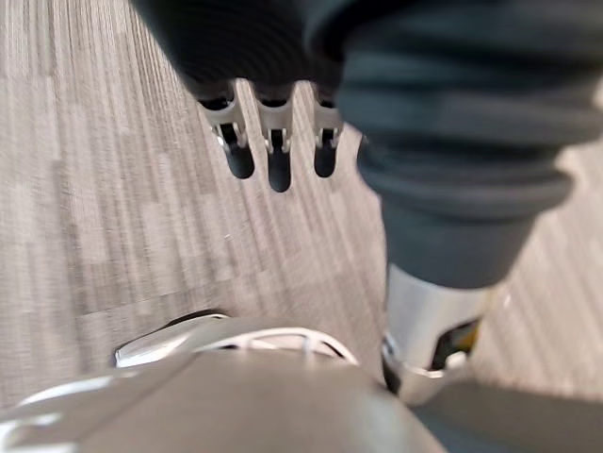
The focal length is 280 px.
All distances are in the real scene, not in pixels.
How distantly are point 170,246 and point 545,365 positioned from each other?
942mm

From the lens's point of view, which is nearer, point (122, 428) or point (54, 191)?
point (122, 428)

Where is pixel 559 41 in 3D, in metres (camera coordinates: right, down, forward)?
(0.038, -0.030, 0.043)

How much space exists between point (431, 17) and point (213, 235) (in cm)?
53.6

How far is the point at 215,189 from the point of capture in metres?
0.560

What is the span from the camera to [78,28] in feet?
1.825

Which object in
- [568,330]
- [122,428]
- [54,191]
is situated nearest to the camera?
[122,428]

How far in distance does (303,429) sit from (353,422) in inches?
0.75

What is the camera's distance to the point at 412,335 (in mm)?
101

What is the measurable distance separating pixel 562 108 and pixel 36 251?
0.635 m

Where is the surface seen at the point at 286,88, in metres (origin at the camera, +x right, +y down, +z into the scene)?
(-0.009, -0.056, 0.110)

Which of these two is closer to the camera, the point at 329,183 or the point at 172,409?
the point at 172,409

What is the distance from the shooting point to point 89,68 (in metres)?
0.544

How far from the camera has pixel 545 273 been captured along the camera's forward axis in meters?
0.811

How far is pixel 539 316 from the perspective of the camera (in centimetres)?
76.2

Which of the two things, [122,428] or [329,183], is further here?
[329,183]

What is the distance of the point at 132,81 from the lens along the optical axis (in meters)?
0.563

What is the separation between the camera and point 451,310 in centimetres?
8.9

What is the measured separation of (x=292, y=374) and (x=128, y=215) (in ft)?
1.619

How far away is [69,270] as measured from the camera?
18.17 inches

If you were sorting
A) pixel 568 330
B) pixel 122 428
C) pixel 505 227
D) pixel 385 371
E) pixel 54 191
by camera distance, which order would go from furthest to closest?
pixel 568 330
pixel 54 191
pixel 385 371
pixel 122 428
pixel 505 227

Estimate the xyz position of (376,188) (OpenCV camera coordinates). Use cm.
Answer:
(1.4, -1.0, 6.1)

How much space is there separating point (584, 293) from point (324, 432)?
1115mm
